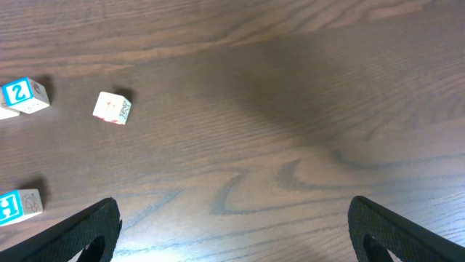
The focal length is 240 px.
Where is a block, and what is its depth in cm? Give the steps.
Location: (26, 98)
Endpoints: (20, 79), (31, 113)
Span in the image = sqrt((31 - 20)^2 + (113 - 79)^2) = 36 px
Actual span ≈ 4.2 cm
Distance = focal length * actual span / span in the image = 240 * 4.2 / 36 = 28.0 cm
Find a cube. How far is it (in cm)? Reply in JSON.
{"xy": [22, 207], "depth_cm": 25.3}
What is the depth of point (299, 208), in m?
0.304
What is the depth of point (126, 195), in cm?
29.2
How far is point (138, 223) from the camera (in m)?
0.287
